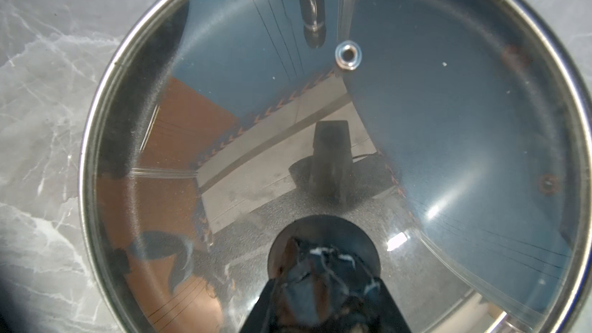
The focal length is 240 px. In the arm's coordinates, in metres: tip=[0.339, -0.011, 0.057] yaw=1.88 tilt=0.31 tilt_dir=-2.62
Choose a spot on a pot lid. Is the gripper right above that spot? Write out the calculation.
Pot lid: pixel (454, 131)
Spot straight below the gripper: (331, 240)
Error right in the image: about 0.061 m
Error up in the image: about 0.057 m
Image right, in the arm's axes = (cos(yaw), sin(yaw)) = (cos(1.88), sin(1.88)) = (-0.304, 0.953)
Image up, in the arm's axes = (-sin(yaw), cos(yaw)) = (-0.953, -0.304)
Move = error right * image right + error up * image up = 0.061 * (-0.304, 0.953) + 0.057 * (-0.953, -0.304) = (-0.073, 0.041) m
Goal = tip + move = (0.339, -0.011) + (-0.073, 0.041) = (0.266, 0.030) m
Distance to move = sqrt((-0.073)^2 + 0.041^2) = 0.084 m
Lined up (within 0.02 m)? 0.084 >= 0.02, so no
